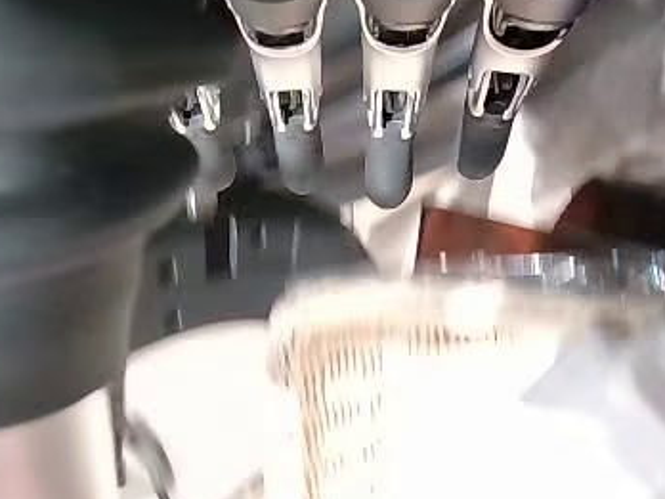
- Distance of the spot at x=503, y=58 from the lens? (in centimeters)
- That's 13.6 centimeters.
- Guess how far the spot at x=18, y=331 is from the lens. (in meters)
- 0.065 meters from the camera.
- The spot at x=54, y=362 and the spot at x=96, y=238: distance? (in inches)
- That's roughly 0.7 inches.
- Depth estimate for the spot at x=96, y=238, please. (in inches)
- 2.5 inches or so.
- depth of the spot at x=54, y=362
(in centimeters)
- 6.9 centimeters from the camera.
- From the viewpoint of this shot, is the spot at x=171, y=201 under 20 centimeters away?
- yep
